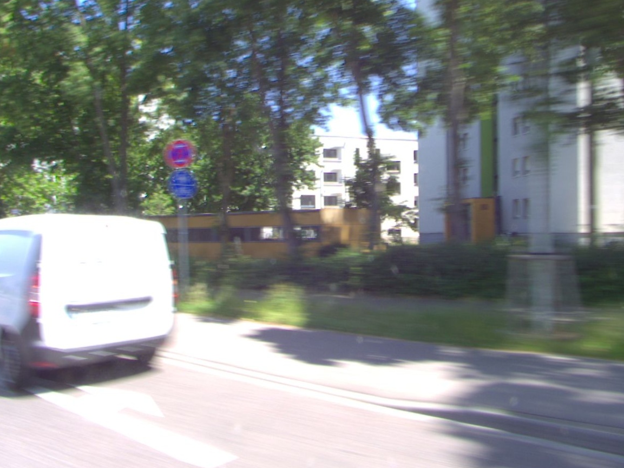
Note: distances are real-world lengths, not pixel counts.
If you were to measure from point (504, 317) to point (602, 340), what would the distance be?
1.48 metres

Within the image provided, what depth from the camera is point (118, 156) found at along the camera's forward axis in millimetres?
21633

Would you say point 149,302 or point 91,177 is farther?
point 91,177

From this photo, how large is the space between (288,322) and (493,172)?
34.6m

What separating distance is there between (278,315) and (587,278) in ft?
19.5

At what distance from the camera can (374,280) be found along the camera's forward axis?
1232 cm

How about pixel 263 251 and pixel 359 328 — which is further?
pixel 263 251

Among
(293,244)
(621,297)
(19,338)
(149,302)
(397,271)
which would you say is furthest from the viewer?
(293,244)

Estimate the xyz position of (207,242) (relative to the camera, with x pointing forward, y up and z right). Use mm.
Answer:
(20522, -291, -4043)

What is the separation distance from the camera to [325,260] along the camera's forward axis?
13854 millimetres

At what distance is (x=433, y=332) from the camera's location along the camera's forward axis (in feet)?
24.5

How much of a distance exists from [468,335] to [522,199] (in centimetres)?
3055

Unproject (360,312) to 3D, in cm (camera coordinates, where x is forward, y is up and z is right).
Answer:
(879, -125, 80)

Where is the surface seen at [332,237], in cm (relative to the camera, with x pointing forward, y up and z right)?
(1837, -12, 72)

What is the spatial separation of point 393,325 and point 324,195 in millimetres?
59679

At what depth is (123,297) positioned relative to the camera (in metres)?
5.72

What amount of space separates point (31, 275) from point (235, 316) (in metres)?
4.84

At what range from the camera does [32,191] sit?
1095 inches

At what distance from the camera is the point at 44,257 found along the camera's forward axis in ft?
17.1

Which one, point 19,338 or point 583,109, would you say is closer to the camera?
point 19,338

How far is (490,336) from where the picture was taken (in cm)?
716

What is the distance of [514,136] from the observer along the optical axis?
36.2 metres

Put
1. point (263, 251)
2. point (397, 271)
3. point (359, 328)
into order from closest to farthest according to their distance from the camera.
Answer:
point (359, 328)
point (397, 271)
point (263, 251)
